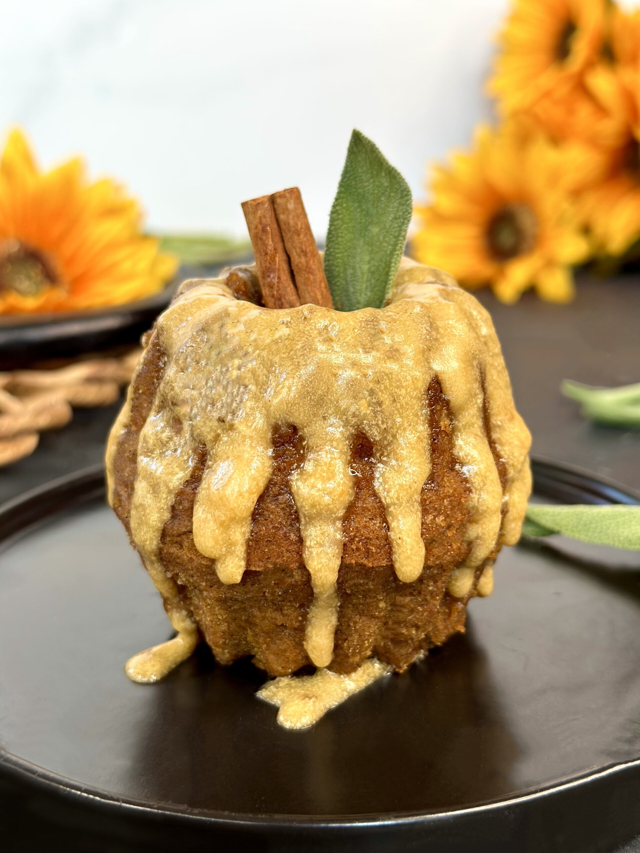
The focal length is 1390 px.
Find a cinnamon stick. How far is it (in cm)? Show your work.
Pixel: (301, 248)
Endpoints: (282, 189), (319, 305)
Apparent size = √((319 - 282)² + (305 - 189)²) = 122 px
Actual size ≈ 2.9 cm
Depth = focal length × actual size / apparent size = 1390 × 2.9 / 122 = 33.0 cm
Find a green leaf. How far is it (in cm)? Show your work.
Pixel: (365, 228)
Endpoints: (357, 310), (372, 142)
Apparent size = √((372 - 357)² + (310 - 142)²) = 169 px
Actual size ≈ 4.1 cm
Depth = focal length × actual size / apparent size = 1390 × 4.1 / 169 = 33.7 cm
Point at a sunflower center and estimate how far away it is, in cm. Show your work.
Pixel: (511, 231)
Endpoints: (495, 258), (528, 206)
Apparent size = √((528 - 495)² + (258 - 206)²) = 62 px
Actual size ≈ 2.9 cm
Depth = focal length × actual size / apparent size = 1390 × 2.9 / 62 = 65.0 cm
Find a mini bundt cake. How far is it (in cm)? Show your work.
Pixel: (319, 470)
Endpoints: (125, 524), (517, 416)
Apparent size = √((517 - 125)² + (524 - 416)²) = 407 px
Actual size ≈ 9.5 cm
Depth = focal length × actual size / apparent size = 1390 × 9.5 / 407 = 32.4 cm
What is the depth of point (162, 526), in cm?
32.5
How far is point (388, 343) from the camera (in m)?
0.319
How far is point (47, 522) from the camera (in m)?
0.403
